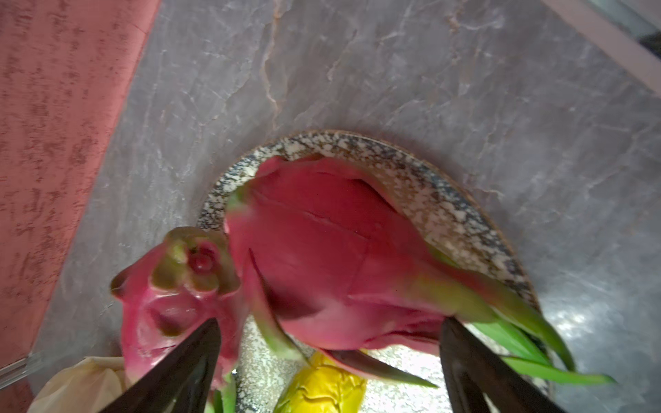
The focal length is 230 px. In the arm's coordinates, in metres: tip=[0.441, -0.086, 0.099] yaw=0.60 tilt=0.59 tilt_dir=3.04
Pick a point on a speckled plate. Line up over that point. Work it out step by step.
Speckled plate: pixel (441, 210)
Spot straight below the gripper: (379, 266)
Offset right in the picture ≈ 0.038 m
Offset up in the picture ≈ 0.043 m
Picture right, in the arm's axes = (cos(yaw), sin(yaw)) = (cos(0.60), sin(0.60)) = (0.825, 0.565)
Picture up, in the arm's axes = (-sin(yaw), cos(yaw)) = (-0.565, 0.825)
Move = offset right × picture right + offset up × picture up = 0.038 × (0.825, 0.565) + 0.043 × (-0.565, 0.825) = (0.007, 0.057) m
New position = tip + move = (0.441, -0.086) + (0.007, 0.057) = (0.448, -0.029) m
Distance to move = √(0.007² + 0.057²) = 0.057 m
Lined up to begin with (within 0.02 m)? 0.057 ≥ 0.02, so no
